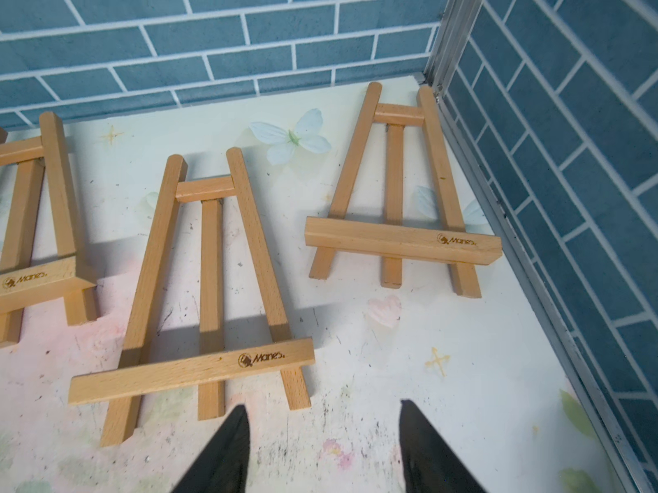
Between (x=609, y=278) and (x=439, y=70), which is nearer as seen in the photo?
(x=609, y=278)

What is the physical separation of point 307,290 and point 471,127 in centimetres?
36.8

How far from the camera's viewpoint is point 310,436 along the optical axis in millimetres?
245

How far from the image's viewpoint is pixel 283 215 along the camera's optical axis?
1.131ft

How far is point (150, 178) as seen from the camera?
0.360 metres

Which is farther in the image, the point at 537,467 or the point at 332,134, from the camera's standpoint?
the point at 332,134

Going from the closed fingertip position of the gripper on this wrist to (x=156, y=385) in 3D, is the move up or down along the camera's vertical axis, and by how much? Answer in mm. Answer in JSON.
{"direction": "down", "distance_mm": 52}

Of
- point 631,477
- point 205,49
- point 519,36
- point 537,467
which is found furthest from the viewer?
point 205,49

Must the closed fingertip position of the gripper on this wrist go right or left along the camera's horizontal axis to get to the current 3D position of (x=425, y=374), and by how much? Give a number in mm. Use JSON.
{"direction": "right", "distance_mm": 98}

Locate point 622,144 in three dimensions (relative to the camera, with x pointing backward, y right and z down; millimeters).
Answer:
(-266, 266, -86)

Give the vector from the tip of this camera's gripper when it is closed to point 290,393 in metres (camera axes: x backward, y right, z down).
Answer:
(-0.148, -0.031, 0.069)

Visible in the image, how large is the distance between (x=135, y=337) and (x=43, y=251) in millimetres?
180

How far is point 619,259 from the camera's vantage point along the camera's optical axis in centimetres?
28.0

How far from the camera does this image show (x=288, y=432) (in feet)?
0.805

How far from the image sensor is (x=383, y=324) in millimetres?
292

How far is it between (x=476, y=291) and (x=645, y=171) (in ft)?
0.539

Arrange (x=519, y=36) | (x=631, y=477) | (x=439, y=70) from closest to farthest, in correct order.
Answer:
1. (x=631, y=477)
2. (x=519, y=36)
3. (x=439, y=70)

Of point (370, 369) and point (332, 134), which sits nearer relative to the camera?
point (370, 369)

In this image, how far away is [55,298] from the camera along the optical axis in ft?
0.882

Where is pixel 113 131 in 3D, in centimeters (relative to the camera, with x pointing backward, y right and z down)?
(-39.3, -31.3, -15.5)

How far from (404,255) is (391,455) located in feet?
0.572

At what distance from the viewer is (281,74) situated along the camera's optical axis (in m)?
0.436

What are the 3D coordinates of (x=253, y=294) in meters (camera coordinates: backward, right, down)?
(-0.299, -0.083, 0.050)

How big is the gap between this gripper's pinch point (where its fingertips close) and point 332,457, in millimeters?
188

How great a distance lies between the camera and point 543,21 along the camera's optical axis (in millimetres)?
322

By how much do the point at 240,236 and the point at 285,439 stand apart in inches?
8.11

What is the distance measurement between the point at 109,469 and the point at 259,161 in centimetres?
34.1
